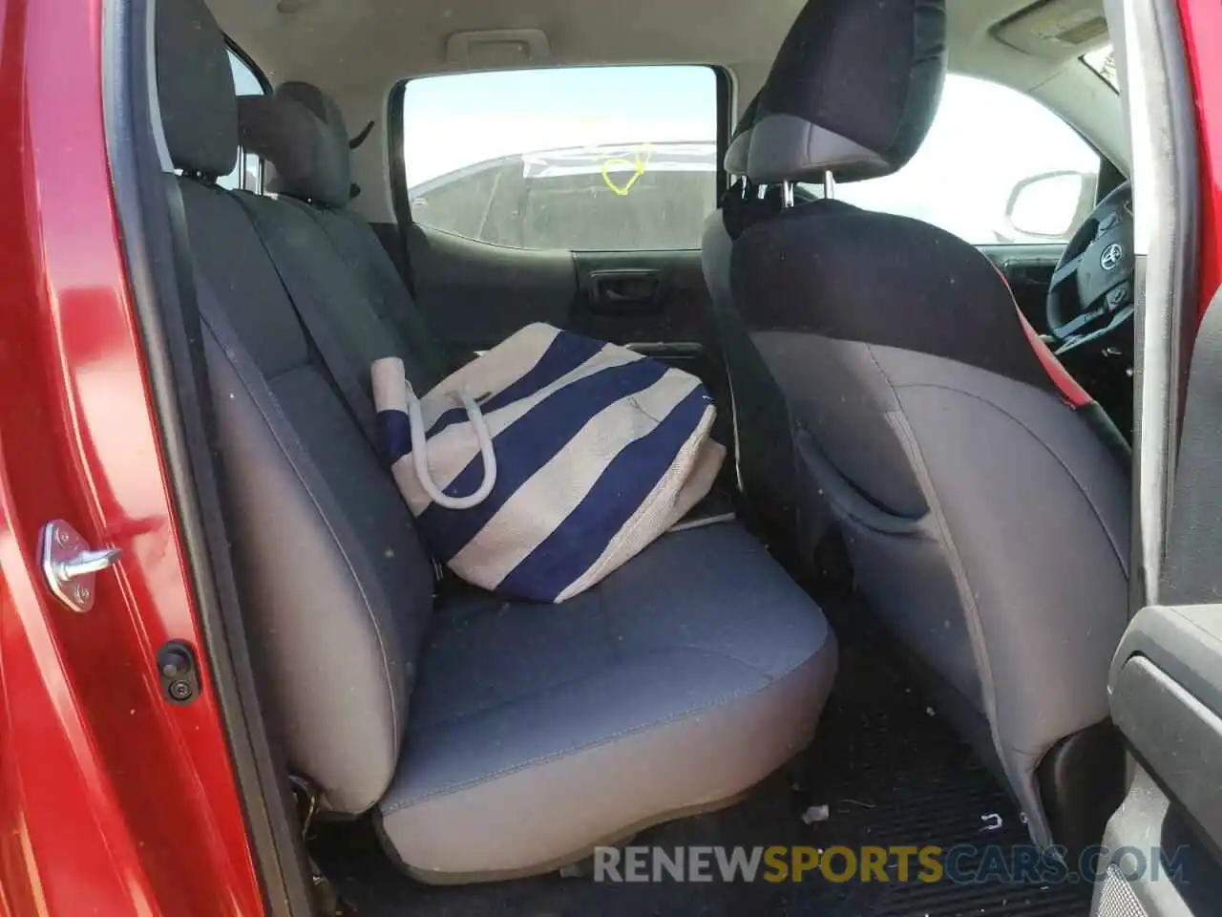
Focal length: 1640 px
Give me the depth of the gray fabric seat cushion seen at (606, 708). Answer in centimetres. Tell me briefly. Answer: Close to 173 cm.
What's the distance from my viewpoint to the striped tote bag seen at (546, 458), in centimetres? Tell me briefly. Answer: About 203 cm.
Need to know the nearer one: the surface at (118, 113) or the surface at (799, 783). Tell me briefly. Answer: The surface at (118, 113) is in front.
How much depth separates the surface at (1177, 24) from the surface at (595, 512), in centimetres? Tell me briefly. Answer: The surface at (595, 512) is farther by 50 cm.
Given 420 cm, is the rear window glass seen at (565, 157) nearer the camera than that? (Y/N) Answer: Y
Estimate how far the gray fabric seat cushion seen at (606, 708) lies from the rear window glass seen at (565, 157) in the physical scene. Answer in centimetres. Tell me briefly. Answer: Roughly 147 cm in a straight line.
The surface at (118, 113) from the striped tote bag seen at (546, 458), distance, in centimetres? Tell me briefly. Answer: roughly 71 cm
